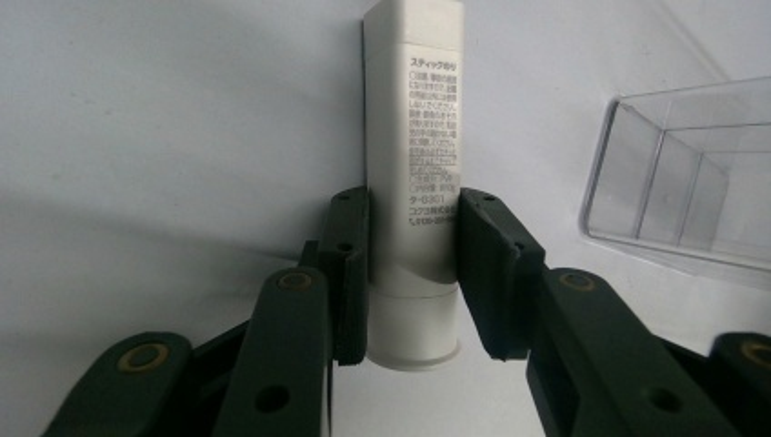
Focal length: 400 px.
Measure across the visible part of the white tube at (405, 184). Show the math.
True span ≈ 2.2 cm
Edge pixels: (368, 184), (459, 184)
Span in the image = 459 − 368 = 91 px
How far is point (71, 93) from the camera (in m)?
0.08
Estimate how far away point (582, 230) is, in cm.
16.4
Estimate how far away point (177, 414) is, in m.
0.06
